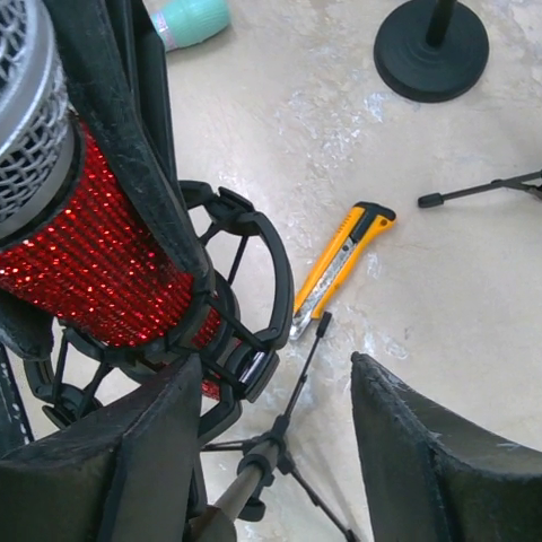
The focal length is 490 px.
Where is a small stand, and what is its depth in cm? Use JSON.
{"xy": [431, 47], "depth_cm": 46.5}
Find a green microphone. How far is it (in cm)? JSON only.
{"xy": [185, 33], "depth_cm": 47.5}
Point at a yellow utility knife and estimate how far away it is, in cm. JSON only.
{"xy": [368, 219], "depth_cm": 43.7}
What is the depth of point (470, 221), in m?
0.449
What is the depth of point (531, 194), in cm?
45.0
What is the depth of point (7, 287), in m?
0.106
